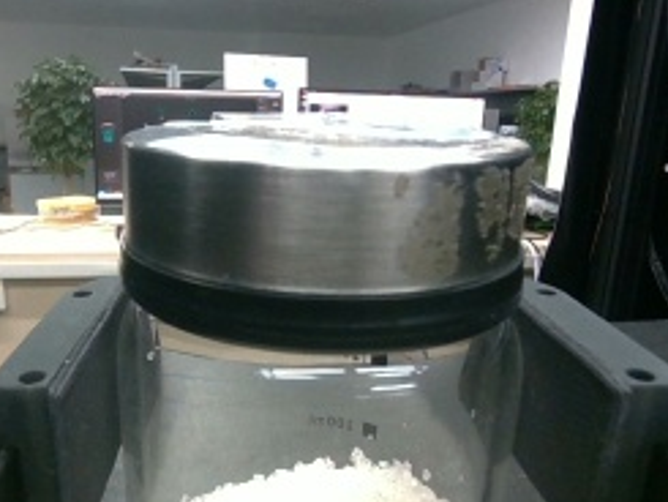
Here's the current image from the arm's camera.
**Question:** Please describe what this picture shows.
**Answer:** The picture shows a clear glass jar with a metal lid, containing a white granular substance and positioned between two dark gripper jaws, with a desk, monitors and plants in the background.

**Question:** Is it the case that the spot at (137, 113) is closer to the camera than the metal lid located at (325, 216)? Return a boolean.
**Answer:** False

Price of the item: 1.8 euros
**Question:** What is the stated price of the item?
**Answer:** The stated price of the item is 1.8 euros.

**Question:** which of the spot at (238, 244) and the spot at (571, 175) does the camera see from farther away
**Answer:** The spot at (571, 175)

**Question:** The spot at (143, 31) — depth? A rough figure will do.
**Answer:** 4967 millimeters

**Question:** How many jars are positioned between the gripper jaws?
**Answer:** There is one jar between the gripper jaws.

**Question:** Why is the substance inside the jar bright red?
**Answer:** It is white, not red.

